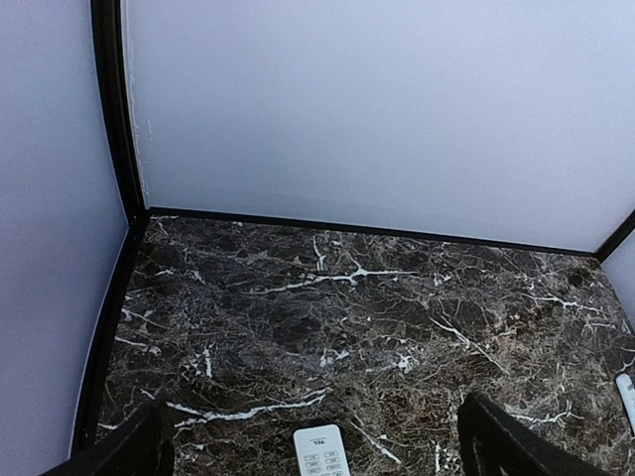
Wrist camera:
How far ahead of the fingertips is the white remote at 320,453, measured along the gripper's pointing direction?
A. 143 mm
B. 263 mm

A.

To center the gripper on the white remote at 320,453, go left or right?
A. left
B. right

B.

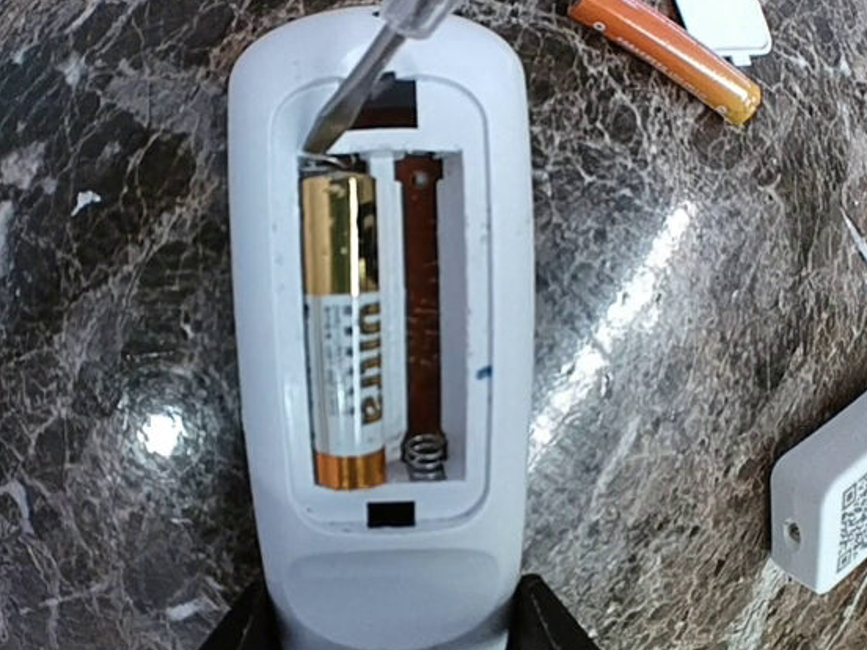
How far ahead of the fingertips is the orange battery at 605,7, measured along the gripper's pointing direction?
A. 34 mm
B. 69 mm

A.

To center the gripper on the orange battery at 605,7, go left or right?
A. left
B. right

B.

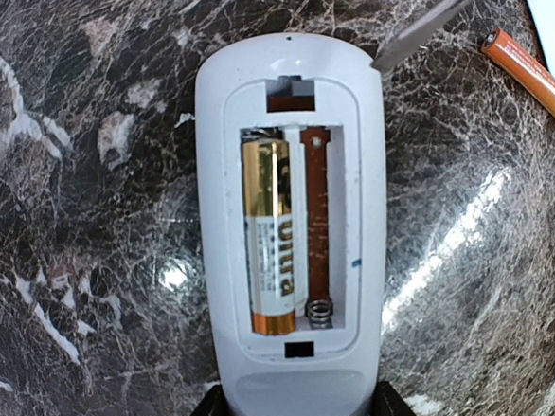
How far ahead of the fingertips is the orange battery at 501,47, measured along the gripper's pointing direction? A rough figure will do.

28 mm

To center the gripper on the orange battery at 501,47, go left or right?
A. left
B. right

B.

